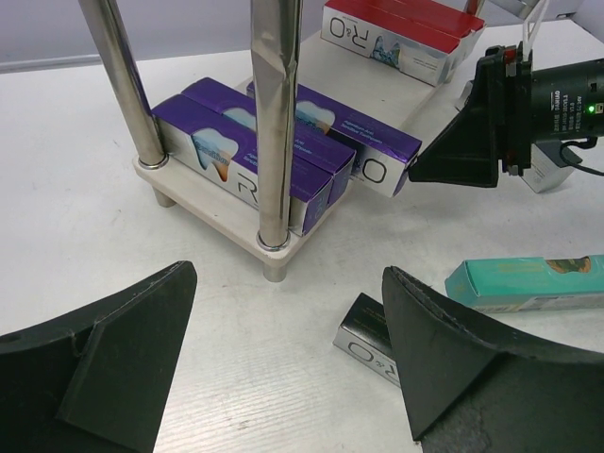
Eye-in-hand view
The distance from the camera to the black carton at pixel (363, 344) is 12.1 in.
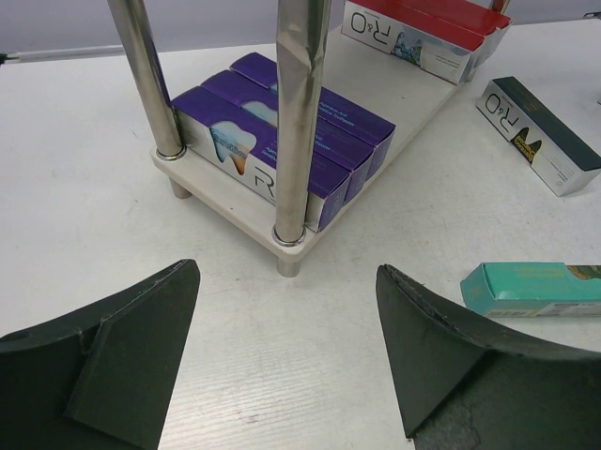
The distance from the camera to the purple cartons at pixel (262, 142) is 12.8 in.
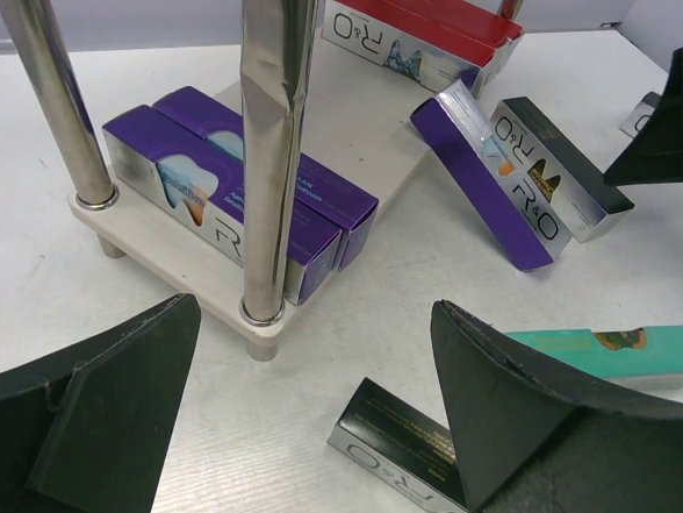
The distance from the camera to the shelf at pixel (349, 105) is 18.1 in.
